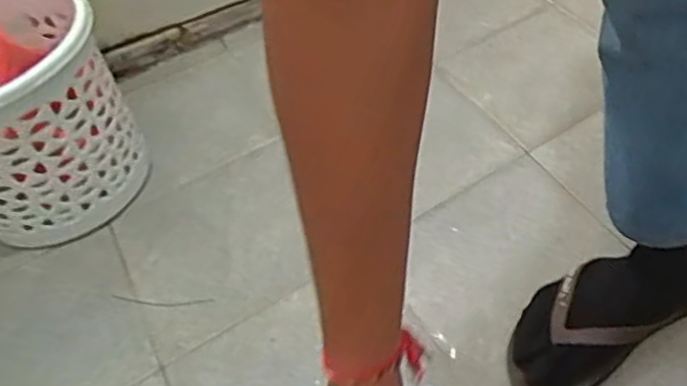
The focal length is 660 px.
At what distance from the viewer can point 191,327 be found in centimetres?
84.7

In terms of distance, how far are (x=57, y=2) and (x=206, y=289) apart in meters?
0.449

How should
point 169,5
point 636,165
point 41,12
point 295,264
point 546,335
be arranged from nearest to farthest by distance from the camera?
point 636,165 → point 546,335 → point 295,264 → point 41,12 → point 169,5

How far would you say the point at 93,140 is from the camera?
89.7 cm

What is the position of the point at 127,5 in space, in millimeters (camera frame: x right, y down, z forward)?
(-306, -284, 1072)

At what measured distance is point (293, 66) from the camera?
302 mm

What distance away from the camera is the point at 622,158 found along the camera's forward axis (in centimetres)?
54.8

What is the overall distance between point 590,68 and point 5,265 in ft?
2.699

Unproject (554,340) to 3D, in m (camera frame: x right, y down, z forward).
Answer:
(0.216, 0.151, 0.666)

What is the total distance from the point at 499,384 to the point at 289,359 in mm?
229

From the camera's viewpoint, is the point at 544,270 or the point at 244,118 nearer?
the point at 544,270

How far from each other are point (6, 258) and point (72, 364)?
198 millimetres

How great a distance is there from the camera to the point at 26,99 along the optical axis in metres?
0.805

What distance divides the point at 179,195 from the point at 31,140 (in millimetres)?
199

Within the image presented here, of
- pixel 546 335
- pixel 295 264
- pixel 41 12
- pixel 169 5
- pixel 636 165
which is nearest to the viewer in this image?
pixel 636 165

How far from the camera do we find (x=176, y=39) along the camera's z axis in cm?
116.7

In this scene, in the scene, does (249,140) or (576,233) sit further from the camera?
(249,140)

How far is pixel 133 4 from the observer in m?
1.074

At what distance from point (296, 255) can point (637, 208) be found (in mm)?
445

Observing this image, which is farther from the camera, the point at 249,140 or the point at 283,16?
the point at 249,140

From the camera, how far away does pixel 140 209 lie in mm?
982

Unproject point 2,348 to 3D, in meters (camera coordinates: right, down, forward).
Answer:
(-0.360, 0.165, 0.891)

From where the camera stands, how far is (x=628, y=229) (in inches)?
23.82
